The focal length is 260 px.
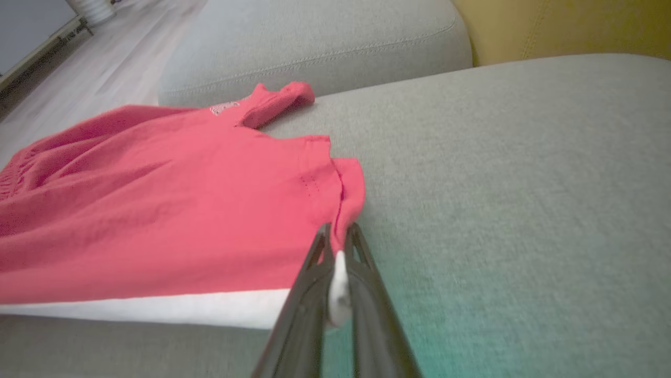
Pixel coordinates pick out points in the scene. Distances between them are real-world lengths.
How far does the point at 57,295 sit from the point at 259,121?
0.189m

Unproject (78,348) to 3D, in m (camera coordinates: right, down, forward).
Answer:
(-0.152, 0.081, 0.144)

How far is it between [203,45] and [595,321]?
0.586m

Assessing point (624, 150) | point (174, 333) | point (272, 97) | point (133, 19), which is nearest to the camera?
point (174, 333)

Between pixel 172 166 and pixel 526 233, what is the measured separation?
227mm

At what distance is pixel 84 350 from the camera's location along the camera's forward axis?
0.143 metres

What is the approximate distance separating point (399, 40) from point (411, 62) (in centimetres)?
3.5

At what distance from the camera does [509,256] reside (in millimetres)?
133

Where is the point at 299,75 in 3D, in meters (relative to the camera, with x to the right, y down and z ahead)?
(-0.057, -0.209, 0.398)

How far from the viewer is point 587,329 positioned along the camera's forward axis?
111 millimetres

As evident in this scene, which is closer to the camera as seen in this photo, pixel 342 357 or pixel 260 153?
pixel 342 357

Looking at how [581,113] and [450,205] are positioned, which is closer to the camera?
[450,205]

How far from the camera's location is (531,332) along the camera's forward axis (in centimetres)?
11.4

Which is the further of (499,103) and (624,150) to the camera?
(499,103)

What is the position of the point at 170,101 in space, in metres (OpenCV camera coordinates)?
(-0.281, -0.186, 0.432)

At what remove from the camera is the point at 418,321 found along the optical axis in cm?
12.3

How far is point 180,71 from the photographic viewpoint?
17.04 inches

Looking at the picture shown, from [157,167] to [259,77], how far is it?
27.8cm

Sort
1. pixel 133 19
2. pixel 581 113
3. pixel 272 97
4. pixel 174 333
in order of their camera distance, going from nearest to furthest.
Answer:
pixel 174 333 < pixel 581 113 < pixel 272 97 < pixel 133 19

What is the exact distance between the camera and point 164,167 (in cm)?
18.1

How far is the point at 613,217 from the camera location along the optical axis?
136 mm

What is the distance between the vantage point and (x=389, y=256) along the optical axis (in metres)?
0.143

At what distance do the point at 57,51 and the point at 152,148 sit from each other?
3.183 metres
